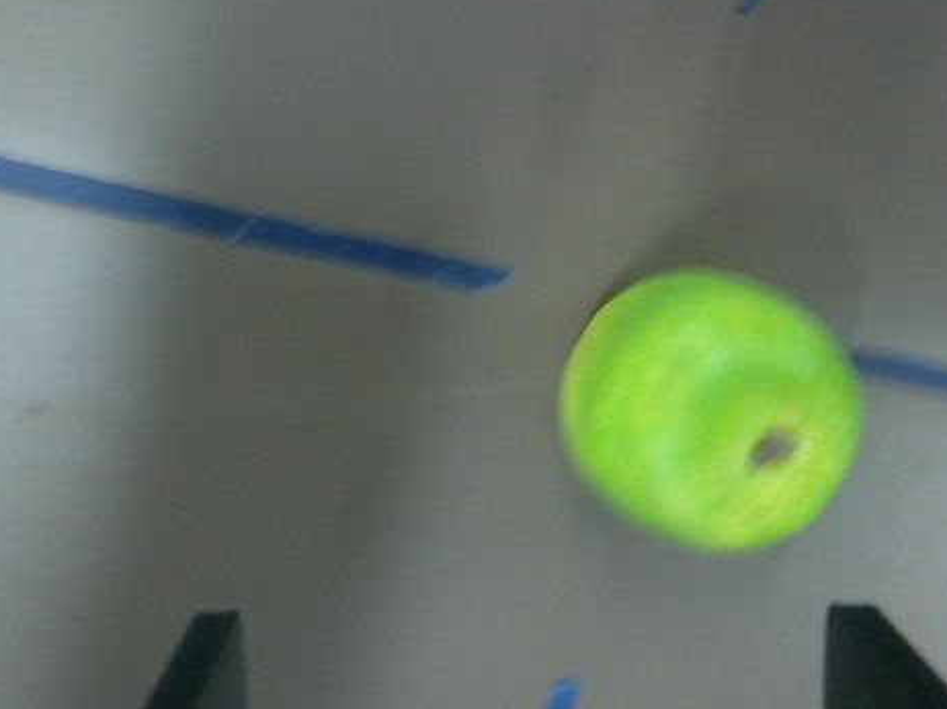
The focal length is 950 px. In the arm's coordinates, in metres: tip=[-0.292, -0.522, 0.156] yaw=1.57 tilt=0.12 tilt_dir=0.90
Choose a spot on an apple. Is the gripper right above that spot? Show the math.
Apple: pixel (710, 402)
Spot straight below the gripper: (447, 367)
Gap right in the image ≈ 0.069 m
Gap up in the image ≈ 0.003 m
Image right, in the arm's axes = (cos(yaw), sin(yaw)) = (cos(1.57), sin(1.57)) = (0.001, 1.000)
Image up, in the arm's axes = (-sin(yaw), cos(yaw)) = (-1.000, 0.001)
Move = gap right * image right + gap up * image up = 0.069 * (0.001, 1.000) + 0.003 * (-1.000, 0.001) = (-0.003, 0.069) m
New position = tip + move = (-0.292, -0.522) + (-0.003, 0.069) = (-0.295, -0.453) m
Length of the move = sqrt((-0.003)^2 + 0.069^2) = 0.069 m
Lined up (within 0.02 m)? 0.069 >= 0.02, so no
